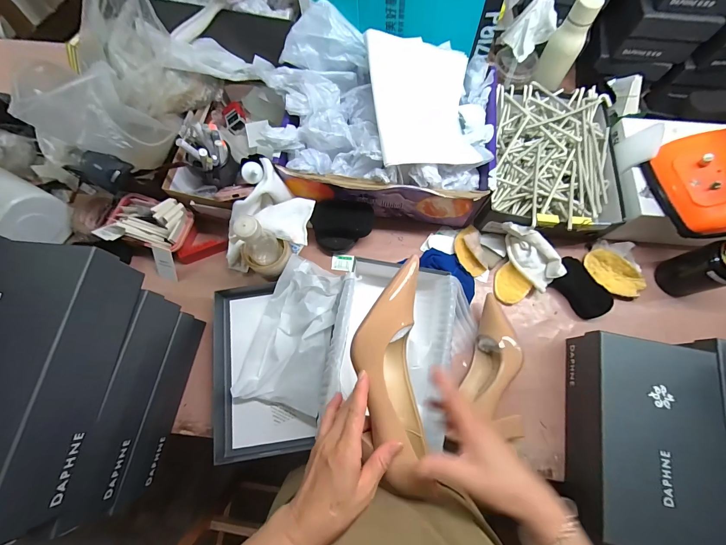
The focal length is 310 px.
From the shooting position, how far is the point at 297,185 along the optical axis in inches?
24.77

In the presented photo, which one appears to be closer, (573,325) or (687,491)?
(687,491)

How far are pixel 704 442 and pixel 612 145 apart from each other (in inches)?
21.20

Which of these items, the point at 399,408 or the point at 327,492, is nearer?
the point at 327,492

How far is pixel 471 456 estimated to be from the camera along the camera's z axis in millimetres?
312

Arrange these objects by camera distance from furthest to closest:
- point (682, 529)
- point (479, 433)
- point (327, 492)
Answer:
1. point (682, 529)
2. point (479, 433)
3. point (327, 492)

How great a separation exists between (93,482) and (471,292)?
0.65 metres

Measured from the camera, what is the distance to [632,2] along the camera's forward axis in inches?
24.88

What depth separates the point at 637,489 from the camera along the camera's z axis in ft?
1.47

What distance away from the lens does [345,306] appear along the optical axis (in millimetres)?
539

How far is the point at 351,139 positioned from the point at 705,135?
1.989 ft

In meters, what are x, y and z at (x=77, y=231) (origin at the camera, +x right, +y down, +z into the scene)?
(-0.602, -0.086, 0.657)

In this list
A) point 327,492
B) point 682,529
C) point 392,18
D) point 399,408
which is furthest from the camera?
point 392,18

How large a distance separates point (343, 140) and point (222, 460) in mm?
598

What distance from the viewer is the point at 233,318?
632 mm

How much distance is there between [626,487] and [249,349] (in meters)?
0.64

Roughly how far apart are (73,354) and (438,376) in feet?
1.58

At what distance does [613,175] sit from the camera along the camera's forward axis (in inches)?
24.45

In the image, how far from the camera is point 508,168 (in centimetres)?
64.7

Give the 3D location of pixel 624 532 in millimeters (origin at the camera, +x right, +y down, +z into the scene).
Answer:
(357, 354, 426)

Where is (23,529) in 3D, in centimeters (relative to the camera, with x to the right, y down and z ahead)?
(-34.9, 26.4, 32.0)

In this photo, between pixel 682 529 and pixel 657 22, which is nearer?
pixel 682 529

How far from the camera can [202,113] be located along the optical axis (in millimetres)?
674
